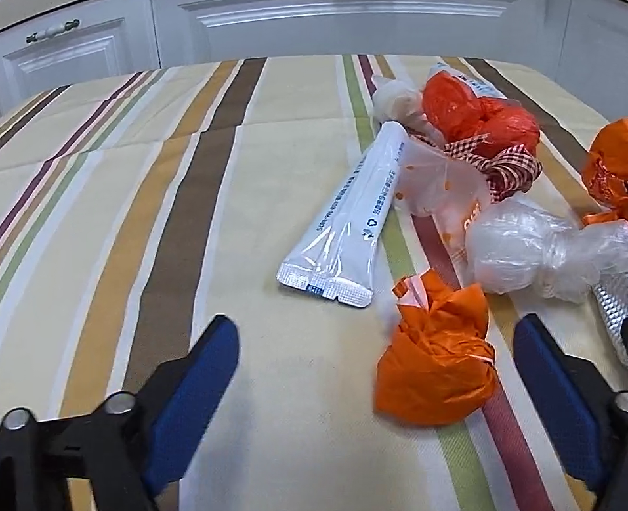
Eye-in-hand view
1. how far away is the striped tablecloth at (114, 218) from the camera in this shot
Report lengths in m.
It's 0.242 m away.
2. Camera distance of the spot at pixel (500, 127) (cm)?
Looks like 22.7 cm.
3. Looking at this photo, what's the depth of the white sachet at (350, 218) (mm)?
Estimated at 196 mm.
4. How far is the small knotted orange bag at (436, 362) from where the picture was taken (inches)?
Close to 4.6 in.
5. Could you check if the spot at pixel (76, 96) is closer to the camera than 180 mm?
No
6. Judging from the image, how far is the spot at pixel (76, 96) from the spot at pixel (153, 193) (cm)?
I'd say 32.5 cm.
